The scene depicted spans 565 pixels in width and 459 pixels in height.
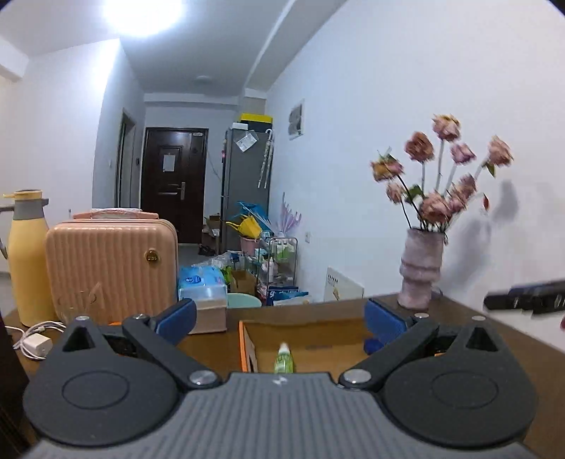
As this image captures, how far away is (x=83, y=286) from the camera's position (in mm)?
414

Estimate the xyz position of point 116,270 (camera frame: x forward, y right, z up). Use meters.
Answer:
(0.441, -0.324, -0.070)

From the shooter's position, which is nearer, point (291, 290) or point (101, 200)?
point (291, 290)

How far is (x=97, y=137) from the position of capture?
207.0cm

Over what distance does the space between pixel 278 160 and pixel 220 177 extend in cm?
208.1

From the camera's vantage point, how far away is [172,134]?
166.57 inches

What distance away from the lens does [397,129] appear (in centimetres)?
108.1

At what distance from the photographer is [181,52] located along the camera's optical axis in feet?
8.126

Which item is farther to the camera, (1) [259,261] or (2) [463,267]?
(1) [259,261]

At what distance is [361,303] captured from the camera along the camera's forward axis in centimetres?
75.3

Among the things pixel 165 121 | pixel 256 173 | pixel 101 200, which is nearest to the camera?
pixel 101 200

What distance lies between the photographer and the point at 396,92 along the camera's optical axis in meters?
1.047

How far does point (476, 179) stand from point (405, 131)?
444 millimetres

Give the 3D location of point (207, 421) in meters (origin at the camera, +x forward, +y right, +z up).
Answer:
(0.043, -0.015, -0.038)

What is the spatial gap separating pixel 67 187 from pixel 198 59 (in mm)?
2216

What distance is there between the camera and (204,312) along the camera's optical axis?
1.697 feet

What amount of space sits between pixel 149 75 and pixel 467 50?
393.3 cm

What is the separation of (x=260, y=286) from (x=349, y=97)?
5.540 ft

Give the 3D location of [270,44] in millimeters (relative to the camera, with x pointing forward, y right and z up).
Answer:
(2159, -120, 1934)

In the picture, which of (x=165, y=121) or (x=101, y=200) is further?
(x=165, y=121)

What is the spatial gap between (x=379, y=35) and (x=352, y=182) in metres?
0.909

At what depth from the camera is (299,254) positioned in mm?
2227

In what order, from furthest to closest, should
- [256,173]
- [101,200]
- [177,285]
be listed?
1. [256,173]
2. [101,200]
3. [177,285]
